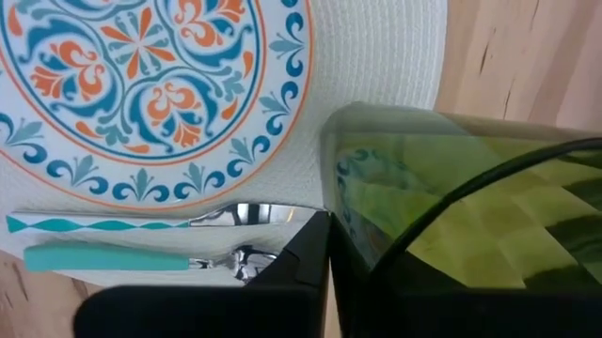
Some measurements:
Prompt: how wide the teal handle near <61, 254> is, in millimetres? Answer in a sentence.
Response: Width-wise, the teal handle near <61, 254> comes in at 19 mm.

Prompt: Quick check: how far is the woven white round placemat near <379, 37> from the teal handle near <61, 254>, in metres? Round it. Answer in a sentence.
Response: The segment joining the woven white round placemat near <379, 37> and the teal handle near <61, 254> has a length of 0.27 m.

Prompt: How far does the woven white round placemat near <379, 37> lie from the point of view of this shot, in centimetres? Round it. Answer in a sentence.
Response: The woven white round placemat near <379, 37> sits 20 cm from the camera.

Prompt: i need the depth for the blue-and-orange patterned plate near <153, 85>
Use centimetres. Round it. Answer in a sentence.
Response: The blue-and-orange patterned plate near <153, 85> has a depth from the camera of 19 cm.

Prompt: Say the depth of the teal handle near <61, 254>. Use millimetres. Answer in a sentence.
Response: Looking through the camera, the teal handle near <61, 254> is about 212 mm away.

